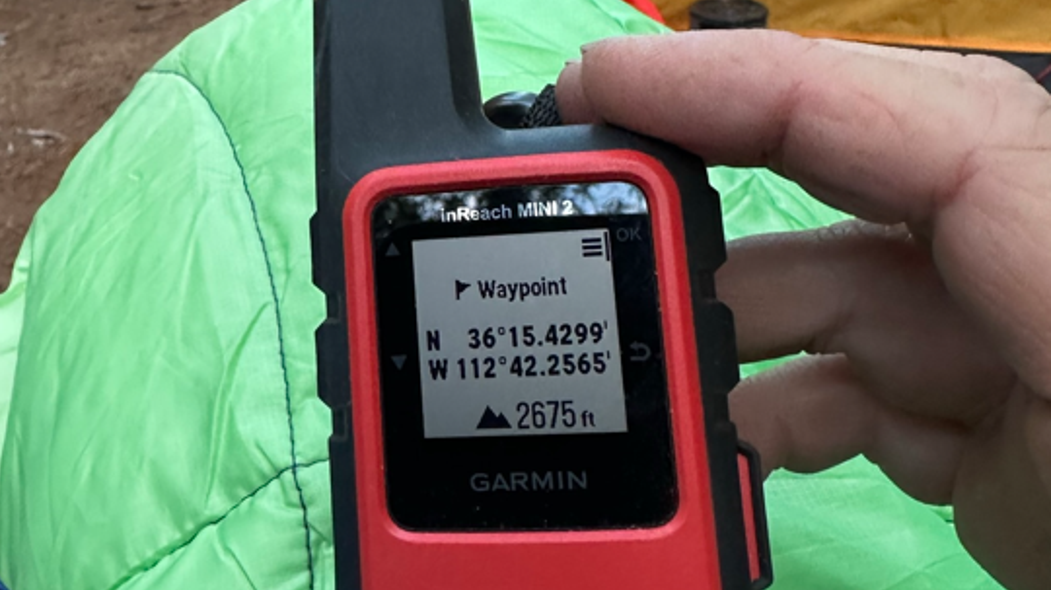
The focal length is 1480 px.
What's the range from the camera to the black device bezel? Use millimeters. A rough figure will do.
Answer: 180
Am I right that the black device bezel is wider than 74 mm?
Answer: Nope
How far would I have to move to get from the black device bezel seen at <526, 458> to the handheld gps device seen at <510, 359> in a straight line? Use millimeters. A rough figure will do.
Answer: 12
